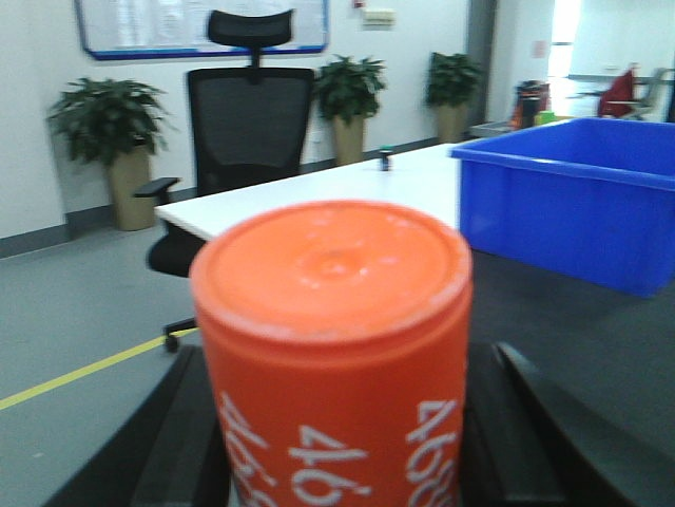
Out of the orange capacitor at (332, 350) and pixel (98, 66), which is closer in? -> orange capacitor at (332, 350)
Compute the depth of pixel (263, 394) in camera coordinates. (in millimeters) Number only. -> 74
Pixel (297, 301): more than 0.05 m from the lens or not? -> yes
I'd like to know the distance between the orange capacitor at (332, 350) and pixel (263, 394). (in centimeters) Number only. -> 1.3
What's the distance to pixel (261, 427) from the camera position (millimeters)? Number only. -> 78
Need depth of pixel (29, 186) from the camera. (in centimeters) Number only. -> 329.7
